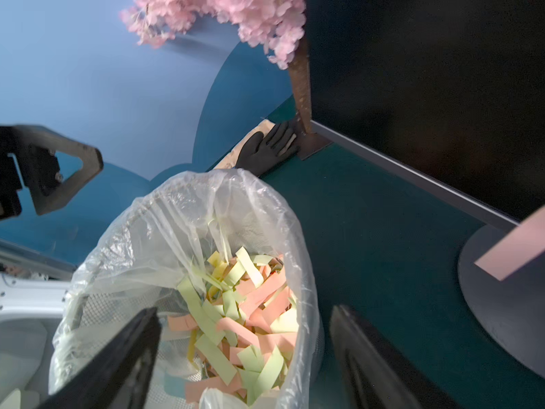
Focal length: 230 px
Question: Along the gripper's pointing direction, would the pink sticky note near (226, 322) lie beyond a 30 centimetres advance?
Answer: No.

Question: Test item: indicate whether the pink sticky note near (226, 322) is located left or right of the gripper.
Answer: left

